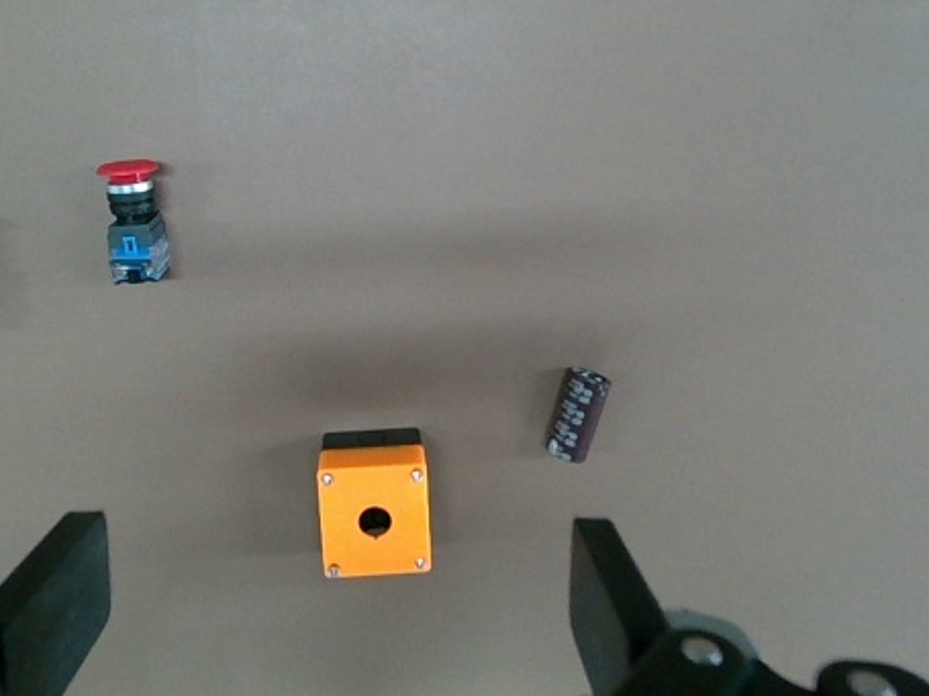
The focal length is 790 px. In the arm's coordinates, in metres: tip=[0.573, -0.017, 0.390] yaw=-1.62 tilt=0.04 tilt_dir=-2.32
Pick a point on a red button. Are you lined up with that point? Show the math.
Red button: pixel (129, 217)
Spot straight below the gripper: (362, 257)
Offset right in the image ~ -0.150 m
Offset up in the image ~ 0.035 m
Image right, in the arm's axes = (cos(yaw), sin(yaw)) = (cos(-1.62), sin(-1.62)) = (-0.049, -0.999)
Image up, in the arm's axes = (-sin(yaw), cos(yaw)) = (0.999, -0.049)
Move = offset right * image right + offset up * image up = -0.150 * (-0.049, -0.999) + 0.035 * (0.999, -0.049) = (0.042, 0.148) m
Target = tip + move = (0.573, -0.017) + (0.042, 0.148) = (0.615, 0.131) m
Distance to move = sqrt(0.042**2 + 0.148**2) = 0.154 m
Lined up (within 0.02 m)? 0.154 >= 0.02, so no
